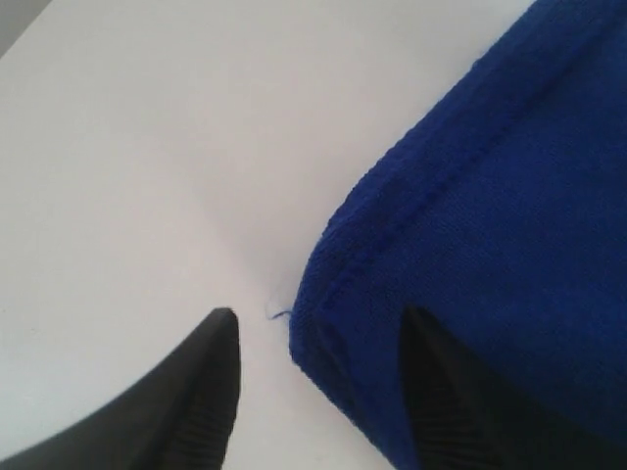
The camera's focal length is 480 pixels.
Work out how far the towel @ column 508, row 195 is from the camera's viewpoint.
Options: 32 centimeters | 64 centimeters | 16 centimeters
16 centimeters
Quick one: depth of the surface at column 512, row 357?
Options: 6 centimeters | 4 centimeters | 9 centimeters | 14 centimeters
14 centimeters
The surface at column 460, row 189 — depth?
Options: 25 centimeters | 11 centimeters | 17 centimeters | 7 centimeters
17 centimeters
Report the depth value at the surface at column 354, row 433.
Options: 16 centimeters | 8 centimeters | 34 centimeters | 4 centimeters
16 centimeters
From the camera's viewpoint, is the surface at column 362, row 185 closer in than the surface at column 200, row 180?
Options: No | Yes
Yes
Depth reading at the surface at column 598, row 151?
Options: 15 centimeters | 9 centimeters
15 centimeters
